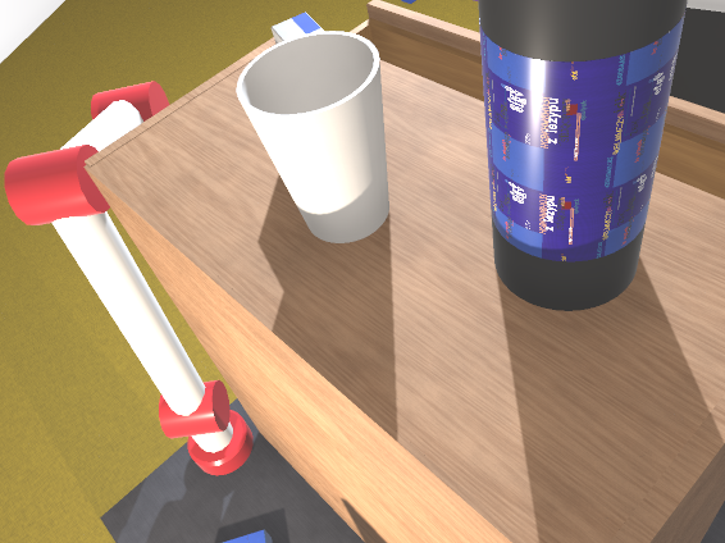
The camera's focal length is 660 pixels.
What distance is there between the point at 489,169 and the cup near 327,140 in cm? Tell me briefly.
Straight line: 8.3 centimetres.

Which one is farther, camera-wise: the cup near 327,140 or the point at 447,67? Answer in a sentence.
The point at 447,67 is further.

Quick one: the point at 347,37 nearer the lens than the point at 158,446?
yes

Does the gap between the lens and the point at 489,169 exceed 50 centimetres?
no

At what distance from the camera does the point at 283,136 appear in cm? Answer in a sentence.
It's 33.5 centimetres away.

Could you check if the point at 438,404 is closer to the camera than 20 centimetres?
no

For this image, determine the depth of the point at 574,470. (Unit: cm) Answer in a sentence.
Its depth is about 29.4 centimetres.

